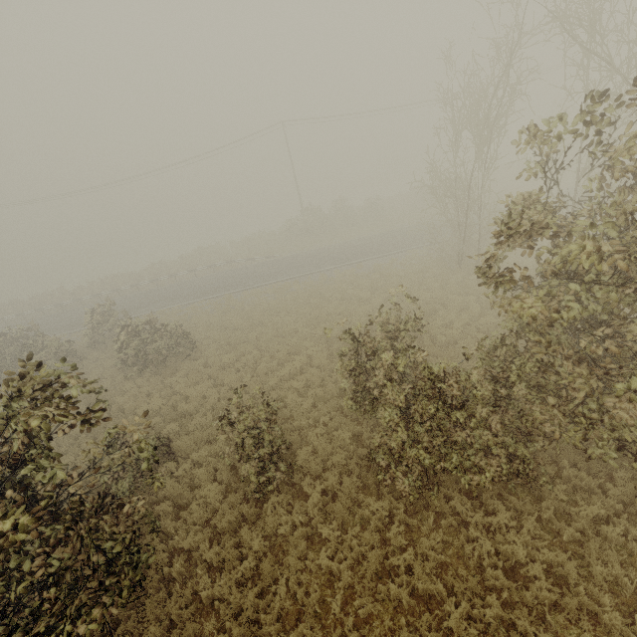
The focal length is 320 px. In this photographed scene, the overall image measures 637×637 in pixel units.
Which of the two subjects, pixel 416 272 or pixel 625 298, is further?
pixel 416 272

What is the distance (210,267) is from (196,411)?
22.1 meters

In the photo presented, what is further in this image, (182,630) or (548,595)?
(182,630)

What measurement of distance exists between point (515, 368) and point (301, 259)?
2456cm

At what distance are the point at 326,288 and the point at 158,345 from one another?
35.9 ft

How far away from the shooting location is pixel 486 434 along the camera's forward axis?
6422 mm

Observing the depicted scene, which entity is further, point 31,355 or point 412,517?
point 412,517

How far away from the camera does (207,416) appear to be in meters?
12.4

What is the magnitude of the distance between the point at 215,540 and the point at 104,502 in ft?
11.5

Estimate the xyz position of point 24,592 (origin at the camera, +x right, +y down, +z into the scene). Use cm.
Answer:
(-440, 411, 477)

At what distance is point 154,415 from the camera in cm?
1373

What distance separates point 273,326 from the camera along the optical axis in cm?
1862

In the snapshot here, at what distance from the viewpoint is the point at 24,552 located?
552cm

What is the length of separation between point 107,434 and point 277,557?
5.26 m

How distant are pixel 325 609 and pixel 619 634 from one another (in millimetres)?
5207

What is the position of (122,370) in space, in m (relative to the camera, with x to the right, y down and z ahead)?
(-10.92, 2.92, 17.78)

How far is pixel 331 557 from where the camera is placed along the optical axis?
24.6 feet

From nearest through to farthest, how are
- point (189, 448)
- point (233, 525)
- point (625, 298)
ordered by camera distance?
1. point (625, 298)
2. point (233, 525)
3. point (189, 448)

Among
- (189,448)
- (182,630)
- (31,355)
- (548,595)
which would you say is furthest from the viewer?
(189,448)

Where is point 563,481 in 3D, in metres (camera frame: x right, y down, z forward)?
(6.00, 3.98, 7.79)

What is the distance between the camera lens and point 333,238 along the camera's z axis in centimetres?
3444

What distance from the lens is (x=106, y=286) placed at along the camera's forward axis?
34.7 metres
